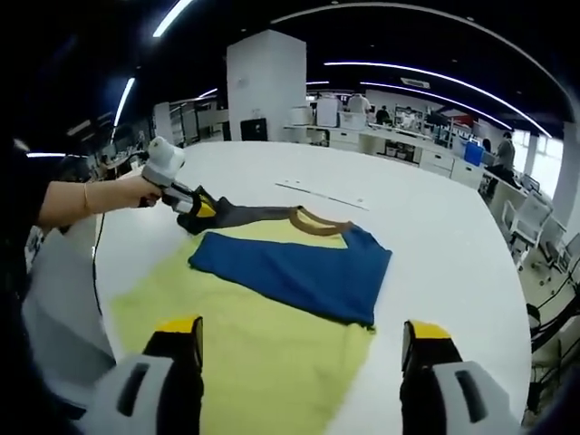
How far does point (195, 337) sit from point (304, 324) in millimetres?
160

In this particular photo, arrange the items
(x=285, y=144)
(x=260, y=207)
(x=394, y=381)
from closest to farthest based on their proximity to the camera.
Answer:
(x=394, y=381) < (x=260, y=207) < (x=285, y=144)

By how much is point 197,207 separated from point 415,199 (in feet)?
1.893

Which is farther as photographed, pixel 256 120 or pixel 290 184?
pixel 256 120

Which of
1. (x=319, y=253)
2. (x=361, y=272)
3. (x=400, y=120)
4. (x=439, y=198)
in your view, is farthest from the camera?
(x=400, y=120)

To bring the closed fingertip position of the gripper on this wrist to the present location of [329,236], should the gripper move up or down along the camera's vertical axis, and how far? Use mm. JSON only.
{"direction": "up", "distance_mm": 46}

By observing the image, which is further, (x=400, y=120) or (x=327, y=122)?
(x=400, y=120)

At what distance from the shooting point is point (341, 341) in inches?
7.51

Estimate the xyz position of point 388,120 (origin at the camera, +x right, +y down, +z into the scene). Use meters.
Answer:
(2.577, -3.203, 4.408)

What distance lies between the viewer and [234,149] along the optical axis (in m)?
1.099

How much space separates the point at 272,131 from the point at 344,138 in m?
1.193

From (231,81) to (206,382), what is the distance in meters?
3.655

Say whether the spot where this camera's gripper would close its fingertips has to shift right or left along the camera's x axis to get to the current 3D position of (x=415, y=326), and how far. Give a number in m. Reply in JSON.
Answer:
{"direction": "right", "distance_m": 0.057}

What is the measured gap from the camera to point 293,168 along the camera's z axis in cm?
70.7

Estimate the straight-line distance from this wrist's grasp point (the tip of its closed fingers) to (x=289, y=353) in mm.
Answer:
99

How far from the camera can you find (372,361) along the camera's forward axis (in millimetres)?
167

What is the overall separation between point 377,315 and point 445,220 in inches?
14.75

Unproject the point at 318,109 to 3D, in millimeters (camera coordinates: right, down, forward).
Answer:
(254, -1599, 2113)

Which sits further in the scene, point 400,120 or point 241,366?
point 400,120

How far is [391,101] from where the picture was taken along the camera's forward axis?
4454 mm

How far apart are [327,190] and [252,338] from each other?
1.419 ft

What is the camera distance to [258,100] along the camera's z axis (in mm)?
2389

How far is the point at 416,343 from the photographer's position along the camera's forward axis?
0.071 metres

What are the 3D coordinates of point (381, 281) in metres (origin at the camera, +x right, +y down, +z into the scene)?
(0.121, 0.073, 0.256)

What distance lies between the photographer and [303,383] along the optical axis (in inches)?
5.95

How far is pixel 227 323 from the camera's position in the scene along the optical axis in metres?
0.209

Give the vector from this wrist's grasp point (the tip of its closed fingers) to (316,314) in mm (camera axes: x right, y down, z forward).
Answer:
(11, 49, 95)
